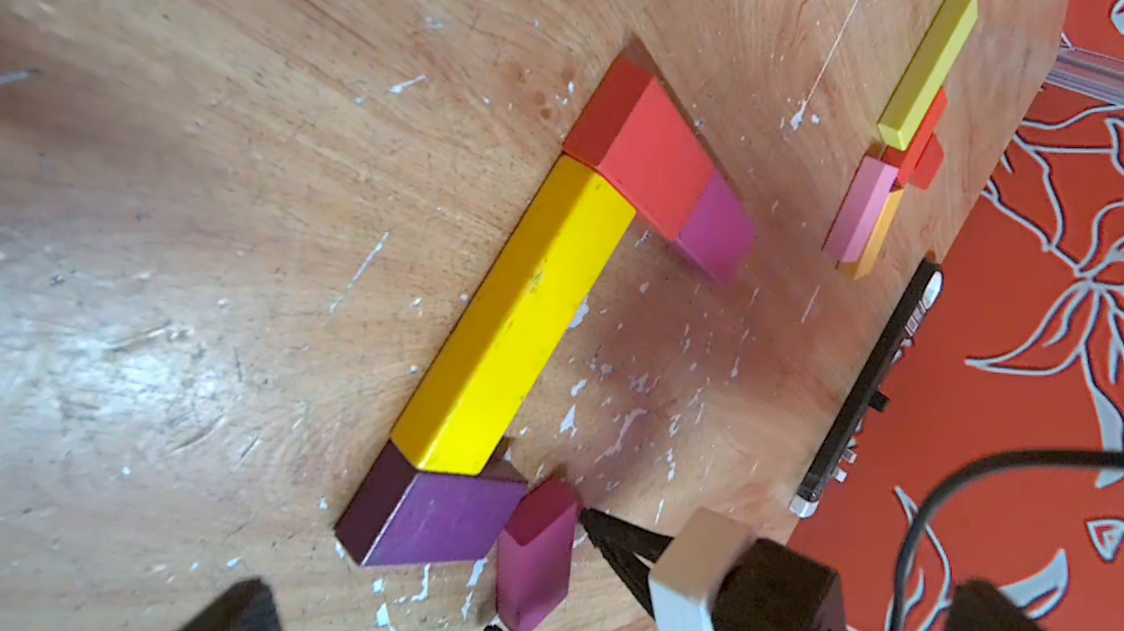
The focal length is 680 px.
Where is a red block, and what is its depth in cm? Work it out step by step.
Location: (652, 146)
Endpoints: (614, 186), (679, 111)
Size in pixels = √((679 − 614)² + (186 − 111)²) = 99 px
Actual size ≈ 3.0 cm
Distance from the camera = focal length × actual size ÷ size in pixels = 680 × 3.0 ÷ 99 = 20.6 cm
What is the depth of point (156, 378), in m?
0.132
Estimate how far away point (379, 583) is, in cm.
21.5
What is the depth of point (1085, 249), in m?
0.778
